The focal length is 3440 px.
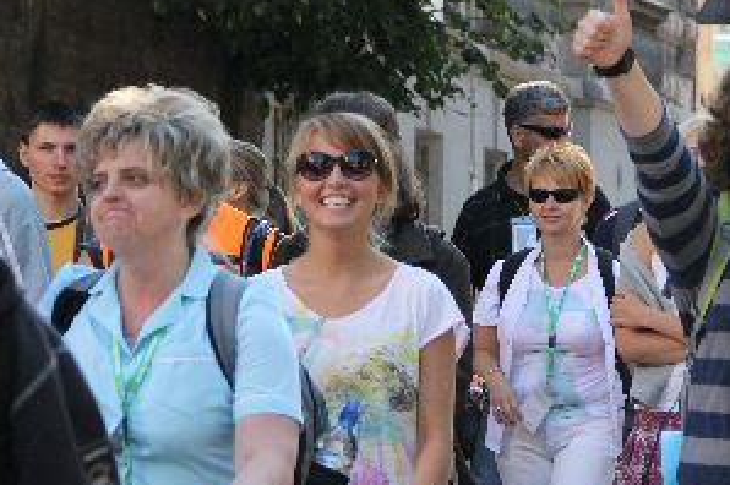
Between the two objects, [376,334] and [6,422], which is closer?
[6,422]

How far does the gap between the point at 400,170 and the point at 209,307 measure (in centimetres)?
259

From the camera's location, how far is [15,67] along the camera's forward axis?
58.1 ft

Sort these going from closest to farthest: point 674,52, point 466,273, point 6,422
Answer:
point 6,422
point 466,273
point 674,52

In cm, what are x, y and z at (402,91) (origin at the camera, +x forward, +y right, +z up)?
(1909, 21, 84)

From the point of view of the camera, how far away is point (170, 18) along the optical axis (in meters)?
19.2

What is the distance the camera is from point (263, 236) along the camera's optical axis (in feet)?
30.1

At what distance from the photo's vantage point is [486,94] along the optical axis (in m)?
30.5

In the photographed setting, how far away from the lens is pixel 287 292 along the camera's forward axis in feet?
25.0

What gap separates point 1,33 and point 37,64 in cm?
52

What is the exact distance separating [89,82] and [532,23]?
2.52 meters

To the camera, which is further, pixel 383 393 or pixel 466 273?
pixel 466 273

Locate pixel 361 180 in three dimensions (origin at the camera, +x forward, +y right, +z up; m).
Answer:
(7.64, -0.01, 0.14)

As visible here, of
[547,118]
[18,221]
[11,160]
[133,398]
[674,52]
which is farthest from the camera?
[674,52]

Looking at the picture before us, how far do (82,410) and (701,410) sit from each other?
2086 millimetres

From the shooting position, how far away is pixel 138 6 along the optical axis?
19.2m

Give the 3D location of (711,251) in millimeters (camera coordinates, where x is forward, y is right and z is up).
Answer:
(6349, 641, -16)

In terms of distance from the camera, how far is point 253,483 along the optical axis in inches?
214

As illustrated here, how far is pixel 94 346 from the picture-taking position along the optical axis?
18.8 feet

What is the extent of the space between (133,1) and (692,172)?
13088mm

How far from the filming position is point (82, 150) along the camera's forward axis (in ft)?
19.3

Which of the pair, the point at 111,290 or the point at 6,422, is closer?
the point at 6,422

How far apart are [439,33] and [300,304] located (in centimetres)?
1167
